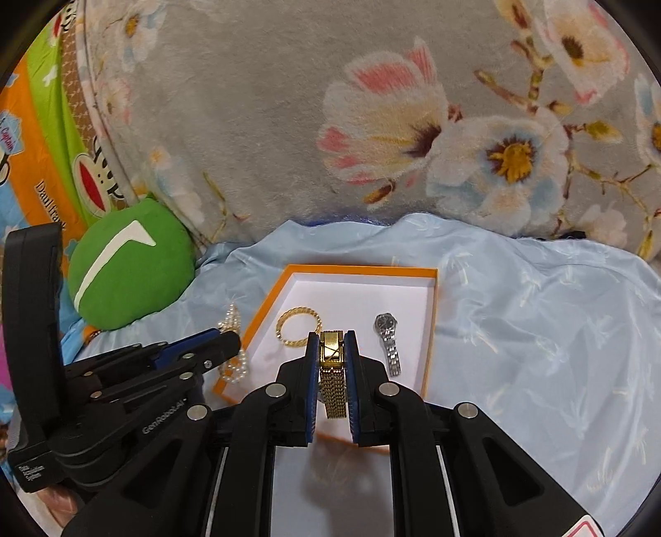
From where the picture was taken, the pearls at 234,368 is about 0.17 metres away.
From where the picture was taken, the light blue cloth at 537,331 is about 0.21 metres away.
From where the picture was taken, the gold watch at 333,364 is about 0.10 metres away.
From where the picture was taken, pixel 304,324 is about 0.31 metres away.
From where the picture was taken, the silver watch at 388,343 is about 0.26 metres away.
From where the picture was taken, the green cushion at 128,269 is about 0.41 metres away.
